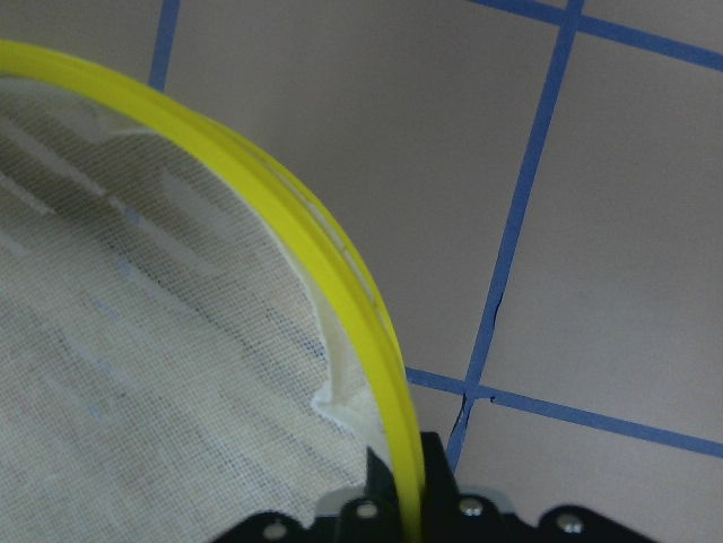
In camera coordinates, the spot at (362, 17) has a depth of 31.5 centimetres.
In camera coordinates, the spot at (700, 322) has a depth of 34.0 centimetres.
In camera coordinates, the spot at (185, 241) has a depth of 15.2 centimetres.
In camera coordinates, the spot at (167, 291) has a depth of 15.6 centimetres.
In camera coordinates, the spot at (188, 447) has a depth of 16.2 centimetres.
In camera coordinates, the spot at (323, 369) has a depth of 15.3 centimetres.
